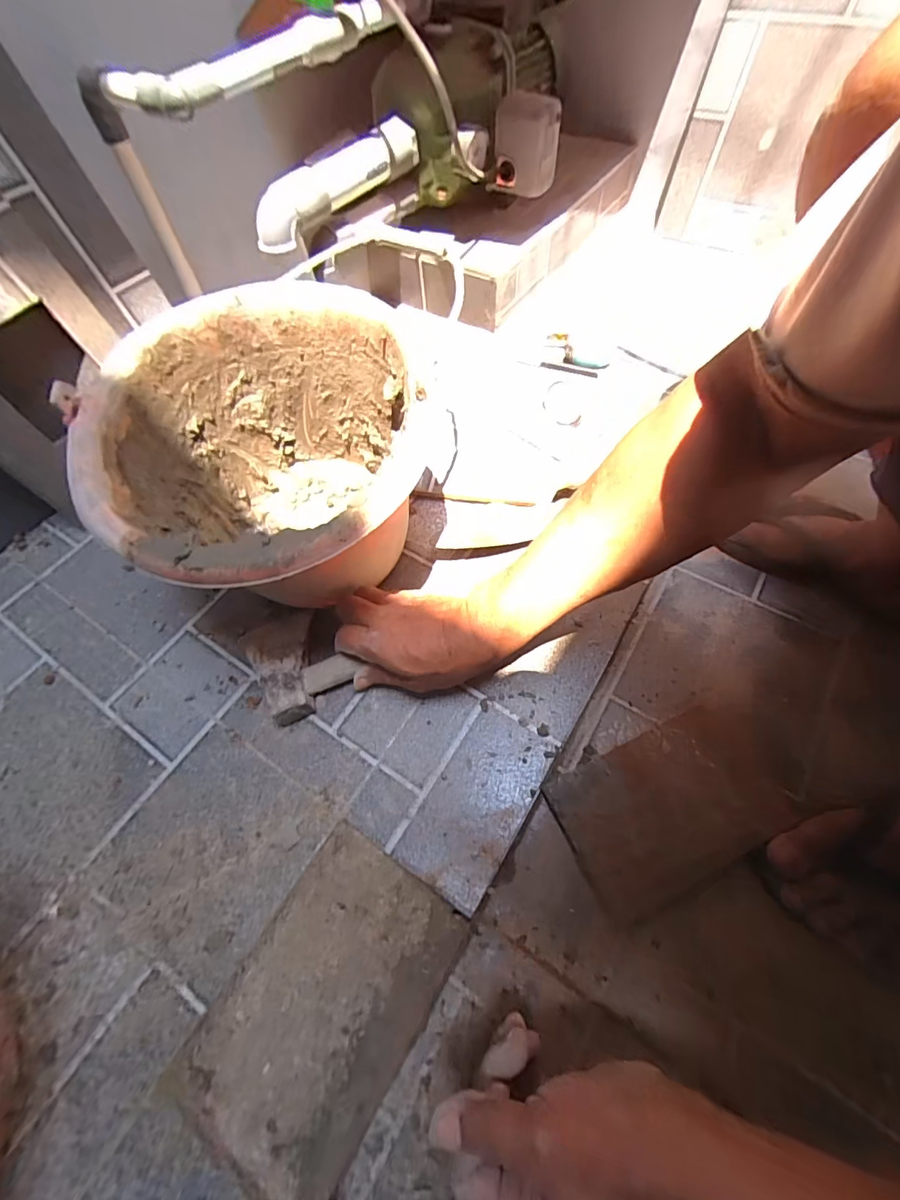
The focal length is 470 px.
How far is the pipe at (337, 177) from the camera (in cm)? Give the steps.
Opposite edges: (257, 238), (414, 131)
Physical size ≈ 23.3 cm
Apparent size = √((414 − 257)² + (238 − 131)²) = 190 px
Depth = focal length × physical size ÷ apparent size = 470 × 23.3 ÷ 190 = 57.6 cm
